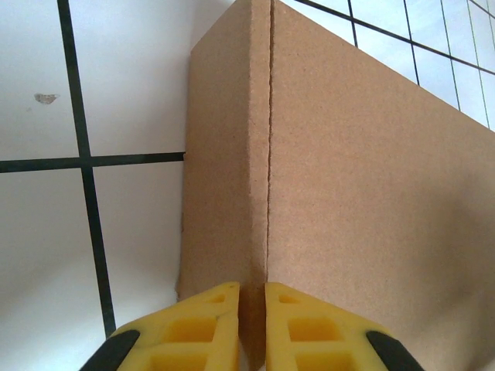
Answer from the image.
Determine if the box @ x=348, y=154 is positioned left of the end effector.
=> No.
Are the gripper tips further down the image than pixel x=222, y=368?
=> No.
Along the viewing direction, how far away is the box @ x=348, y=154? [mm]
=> 128
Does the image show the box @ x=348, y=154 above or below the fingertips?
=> Above.
